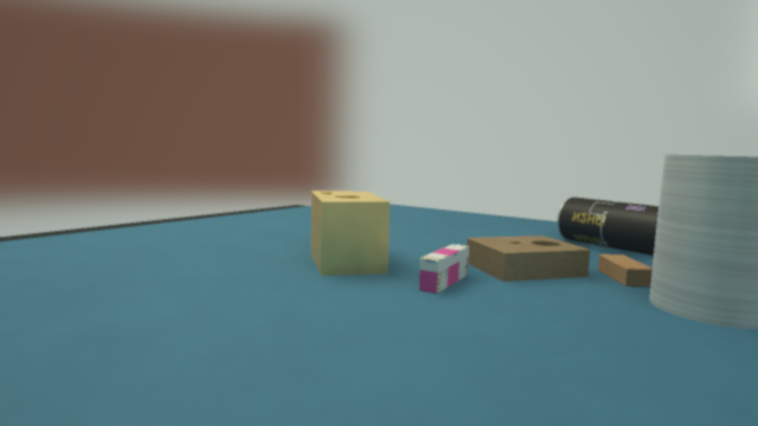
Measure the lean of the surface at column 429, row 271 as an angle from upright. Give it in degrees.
About 0 degrees.
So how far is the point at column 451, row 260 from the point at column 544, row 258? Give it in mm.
About 86 mm.
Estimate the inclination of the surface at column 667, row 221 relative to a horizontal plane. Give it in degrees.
About 90 degrees.
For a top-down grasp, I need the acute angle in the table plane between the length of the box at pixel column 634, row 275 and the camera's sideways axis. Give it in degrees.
About 89 degrees.
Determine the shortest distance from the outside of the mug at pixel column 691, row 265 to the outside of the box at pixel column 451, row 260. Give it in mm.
About 138 mm.
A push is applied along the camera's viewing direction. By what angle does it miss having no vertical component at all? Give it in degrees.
About 7 degrees.
